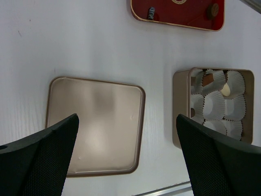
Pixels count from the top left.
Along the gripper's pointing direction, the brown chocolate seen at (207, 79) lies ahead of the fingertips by 19.2 cm.
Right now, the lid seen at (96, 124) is 18.2 cm from the gripper tips.
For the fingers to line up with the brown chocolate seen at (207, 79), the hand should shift 18.5 cm right.
